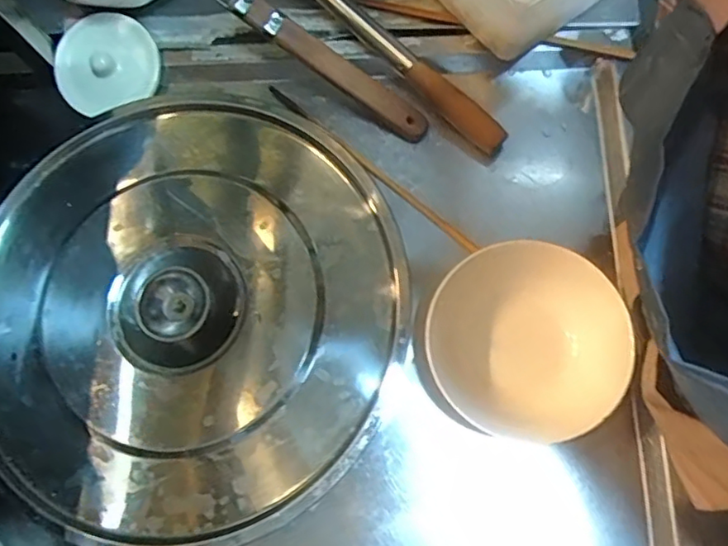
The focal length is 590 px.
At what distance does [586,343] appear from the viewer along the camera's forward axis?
0.470 m

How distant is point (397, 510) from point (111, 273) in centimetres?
31.8

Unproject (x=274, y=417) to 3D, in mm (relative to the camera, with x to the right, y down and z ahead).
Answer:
(-74, 120, 498)

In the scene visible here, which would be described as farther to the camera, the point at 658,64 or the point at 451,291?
the point at 451,291

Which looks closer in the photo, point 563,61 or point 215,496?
point 215,496

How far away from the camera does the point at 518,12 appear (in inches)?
19.41

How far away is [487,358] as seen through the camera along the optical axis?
1.636 feet

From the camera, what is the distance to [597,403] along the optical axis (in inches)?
17.85

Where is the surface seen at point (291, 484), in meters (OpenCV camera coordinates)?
(-0.058, 0.169, 0.479)

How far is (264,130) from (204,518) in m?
0.341

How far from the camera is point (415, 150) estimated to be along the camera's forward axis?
22.12 inches

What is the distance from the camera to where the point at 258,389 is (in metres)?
0.502

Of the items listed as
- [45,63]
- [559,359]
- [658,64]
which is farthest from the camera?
[45,63]

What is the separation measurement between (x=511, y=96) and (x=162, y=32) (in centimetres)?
34.9

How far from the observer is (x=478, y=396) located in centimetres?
48.8

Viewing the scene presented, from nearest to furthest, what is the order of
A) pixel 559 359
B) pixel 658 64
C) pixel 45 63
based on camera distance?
pixel 658 64 < pixel 559 359 < pixel 45 63

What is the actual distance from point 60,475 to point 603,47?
61.9 centimetres

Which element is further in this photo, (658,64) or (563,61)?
(563,61)

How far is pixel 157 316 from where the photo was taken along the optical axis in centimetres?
50.4

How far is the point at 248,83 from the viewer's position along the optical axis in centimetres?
57.8

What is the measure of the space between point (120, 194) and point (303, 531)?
337mm

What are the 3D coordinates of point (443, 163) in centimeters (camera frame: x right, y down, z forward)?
(7.4, -10.3, 55.6)

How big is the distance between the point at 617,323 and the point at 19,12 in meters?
0.595
